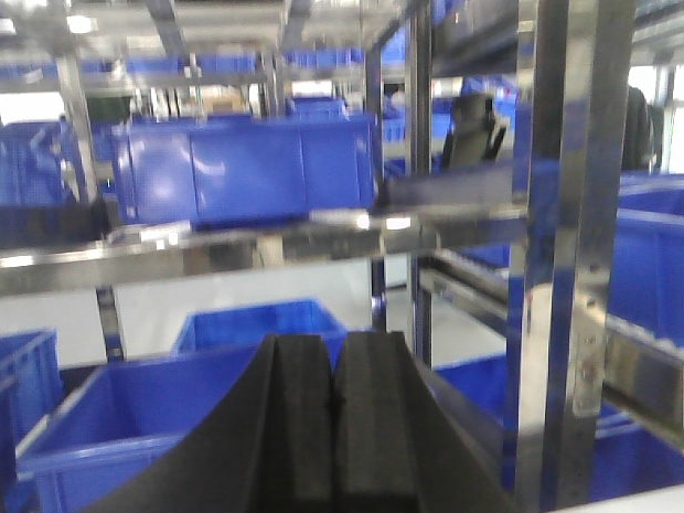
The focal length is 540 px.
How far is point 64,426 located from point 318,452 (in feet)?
2.427

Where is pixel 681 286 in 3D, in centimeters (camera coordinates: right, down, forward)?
(42.2, 3.7, 69.5)

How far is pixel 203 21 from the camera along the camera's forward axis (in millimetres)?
897

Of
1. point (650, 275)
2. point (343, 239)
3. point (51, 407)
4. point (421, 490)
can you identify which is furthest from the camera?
point (51, 407)

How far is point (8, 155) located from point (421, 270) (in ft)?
2.948

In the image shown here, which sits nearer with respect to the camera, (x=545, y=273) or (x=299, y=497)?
(x=299, y=497)

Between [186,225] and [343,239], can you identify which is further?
[186,225]

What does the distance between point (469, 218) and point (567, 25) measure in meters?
0.229

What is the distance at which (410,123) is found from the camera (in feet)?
3.732

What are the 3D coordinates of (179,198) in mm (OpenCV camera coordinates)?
(-278, -100, 922)

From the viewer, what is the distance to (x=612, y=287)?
0.829m

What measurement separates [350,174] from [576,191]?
1.389 ft

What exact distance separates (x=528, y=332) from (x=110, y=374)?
67.5cm

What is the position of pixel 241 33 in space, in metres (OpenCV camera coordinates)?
(-0.185, -0.409, 0.985)

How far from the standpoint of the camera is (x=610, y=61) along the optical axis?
2.002 ft

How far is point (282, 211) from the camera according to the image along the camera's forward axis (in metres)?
0.963

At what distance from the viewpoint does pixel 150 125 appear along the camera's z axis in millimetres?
807

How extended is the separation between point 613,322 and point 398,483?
0.840 metres

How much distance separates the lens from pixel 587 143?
636mm

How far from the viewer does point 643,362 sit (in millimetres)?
660

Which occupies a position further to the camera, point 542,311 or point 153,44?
point 153,44

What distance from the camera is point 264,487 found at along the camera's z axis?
0.077m

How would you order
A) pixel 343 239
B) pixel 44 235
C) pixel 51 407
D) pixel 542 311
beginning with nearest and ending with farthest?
pixel 343 239 < pixel 542 311 < pixel 44 235 < pixel 51 407
